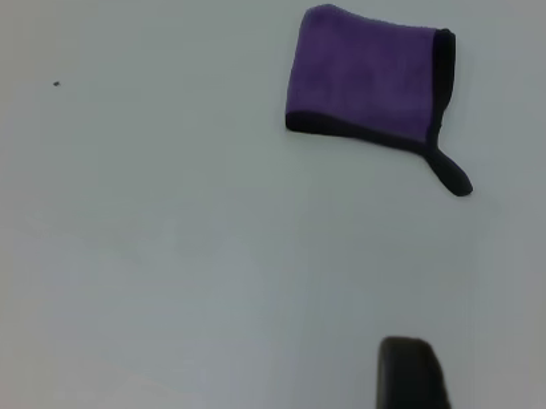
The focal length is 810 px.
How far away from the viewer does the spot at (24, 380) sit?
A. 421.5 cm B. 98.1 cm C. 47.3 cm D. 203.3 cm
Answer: C.
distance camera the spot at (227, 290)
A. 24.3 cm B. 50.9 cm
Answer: B.
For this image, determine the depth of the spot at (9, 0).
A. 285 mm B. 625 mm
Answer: B.
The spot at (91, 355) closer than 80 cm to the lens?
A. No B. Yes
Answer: B.
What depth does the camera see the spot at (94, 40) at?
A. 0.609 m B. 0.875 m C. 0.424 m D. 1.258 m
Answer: A.
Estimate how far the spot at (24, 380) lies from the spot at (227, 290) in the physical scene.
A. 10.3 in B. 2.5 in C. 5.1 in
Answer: C.
